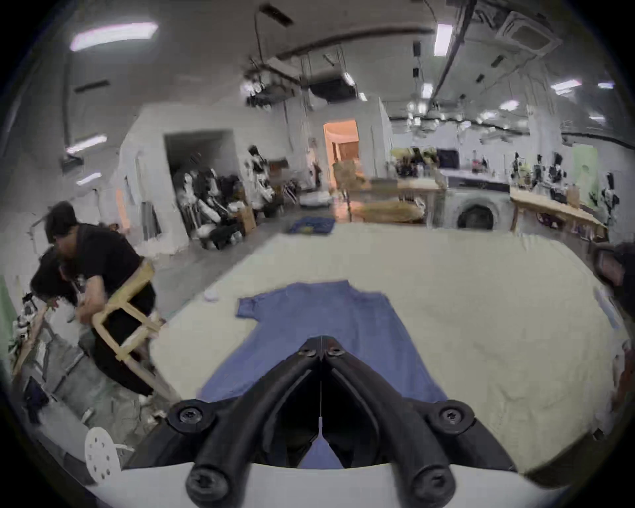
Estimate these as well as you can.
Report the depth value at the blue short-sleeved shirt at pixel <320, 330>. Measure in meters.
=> 0.43
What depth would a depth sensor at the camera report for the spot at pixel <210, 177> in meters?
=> 2.45
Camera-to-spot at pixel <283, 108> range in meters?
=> 4.86
